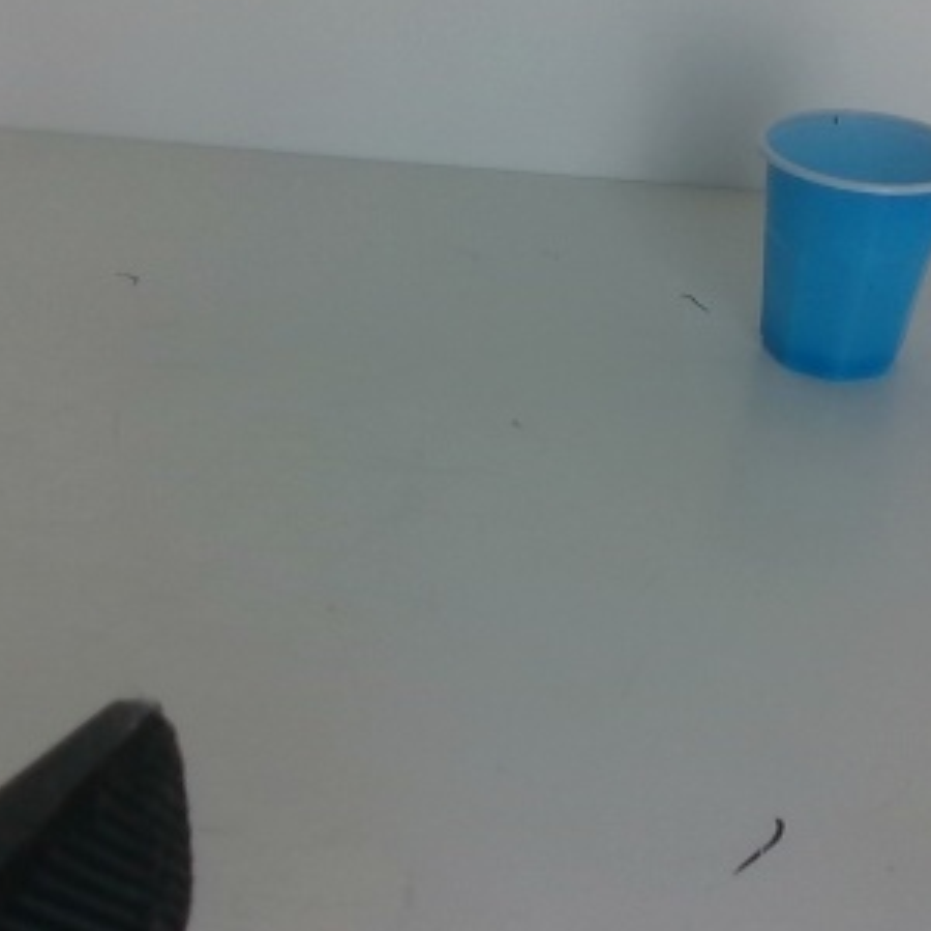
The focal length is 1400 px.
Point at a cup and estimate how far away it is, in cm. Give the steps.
Position in the image: (858, 246)
Edges: (863, 381), (869, 114)
Size in the image = sqrt((869 - 863)^2 + (381 - 114)^2) = 267 px
True size: about 9.3 cm
Depth = focal length * true size / size in the image = 1400 * 9.3 / 267 = 48.8 cm
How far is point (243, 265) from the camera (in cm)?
54.6
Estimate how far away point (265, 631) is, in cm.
36.1
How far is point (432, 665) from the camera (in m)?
0.354
